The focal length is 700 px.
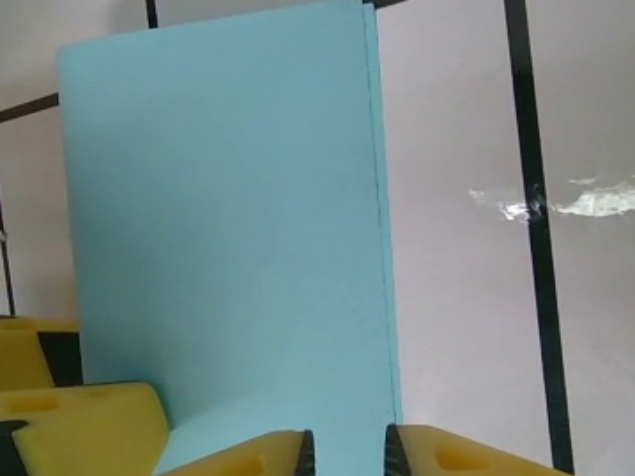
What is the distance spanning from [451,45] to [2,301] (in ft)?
0.655

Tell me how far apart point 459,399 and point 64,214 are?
0.143 m

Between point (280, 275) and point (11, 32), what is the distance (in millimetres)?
140

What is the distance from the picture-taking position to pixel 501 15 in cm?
12.0

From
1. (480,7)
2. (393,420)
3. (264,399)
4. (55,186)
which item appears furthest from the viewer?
(55,186)

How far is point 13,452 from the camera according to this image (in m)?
0.131

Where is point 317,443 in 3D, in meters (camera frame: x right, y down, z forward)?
(0.000, 0.048, 0.167)

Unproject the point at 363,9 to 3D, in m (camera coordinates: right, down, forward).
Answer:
(0.009, -0.046, 0.139)

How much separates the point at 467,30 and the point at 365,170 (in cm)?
3.5

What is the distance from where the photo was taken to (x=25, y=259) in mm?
243

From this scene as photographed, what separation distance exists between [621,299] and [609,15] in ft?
0.152

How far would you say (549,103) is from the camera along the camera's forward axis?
0.117 meters

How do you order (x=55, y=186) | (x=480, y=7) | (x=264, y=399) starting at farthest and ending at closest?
(x=55, y=186) → (x=264, y=399) → (x=480, y=7)

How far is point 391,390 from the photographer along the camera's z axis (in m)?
0.148

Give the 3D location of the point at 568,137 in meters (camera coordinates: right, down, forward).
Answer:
(0.042, -0.017, 0.116)

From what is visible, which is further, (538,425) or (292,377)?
(292,377)

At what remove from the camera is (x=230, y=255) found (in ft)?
0.540

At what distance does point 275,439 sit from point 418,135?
7.0cm

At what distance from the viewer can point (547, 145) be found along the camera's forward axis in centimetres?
11.9

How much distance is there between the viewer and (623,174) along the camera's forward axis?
11.1cm

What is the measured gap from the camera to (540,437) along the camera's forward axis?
12.7 centimetres

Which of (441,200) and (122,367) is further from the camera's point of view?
(122,367)

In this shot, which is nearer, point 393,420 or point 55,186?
point 393,420
